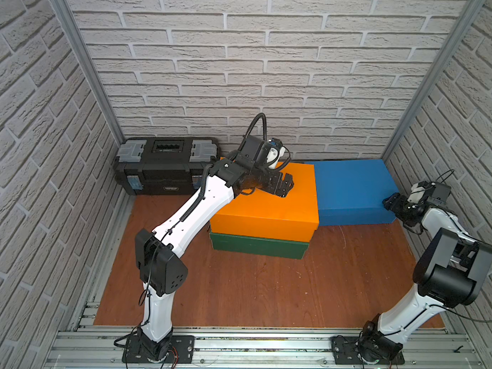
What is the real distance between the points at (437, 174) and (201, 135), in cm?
91.2
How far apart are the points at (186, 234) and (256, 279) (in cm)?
47.6
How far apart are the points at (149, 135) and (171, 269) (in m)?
0.809
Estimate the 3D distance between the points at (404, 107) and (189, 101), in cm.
85.6
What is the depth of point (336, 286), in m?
0.882
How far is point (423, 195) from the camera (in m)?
0.777
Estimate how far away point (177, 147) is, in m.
1.055
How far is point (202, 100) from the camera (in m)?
1.008
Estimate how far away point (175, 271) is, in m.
0.493
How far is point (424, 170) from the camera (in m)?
0.962
